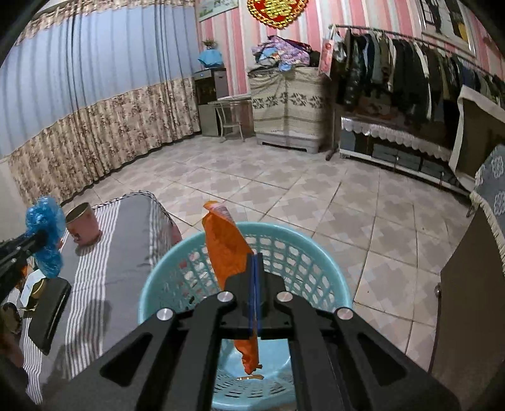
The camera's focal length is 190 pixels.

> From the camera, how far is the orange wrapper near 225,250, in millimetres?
150
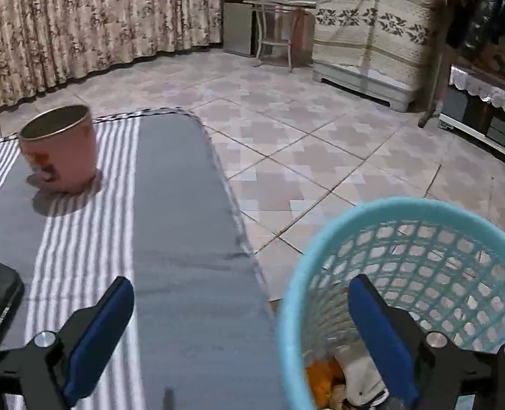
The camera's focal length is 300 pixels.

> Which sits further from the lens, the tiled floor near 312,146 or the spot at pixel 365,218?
tiled floor near 312,146
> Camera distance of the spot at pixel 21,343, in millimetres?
142
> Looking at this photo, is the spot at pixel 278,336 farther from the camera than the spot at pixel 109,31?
nope
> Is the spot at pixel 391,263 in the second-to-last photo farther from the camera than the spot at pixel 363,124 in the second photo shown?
nope
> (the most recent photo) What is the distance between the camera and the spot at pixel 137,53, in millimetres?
2250
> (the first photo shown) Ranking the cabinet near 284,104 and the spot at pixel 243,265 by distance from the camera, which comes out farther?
cabinet near 284,104
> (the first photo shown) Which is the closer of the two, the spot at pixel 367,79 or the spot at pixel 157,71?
spot at pixel 367,79
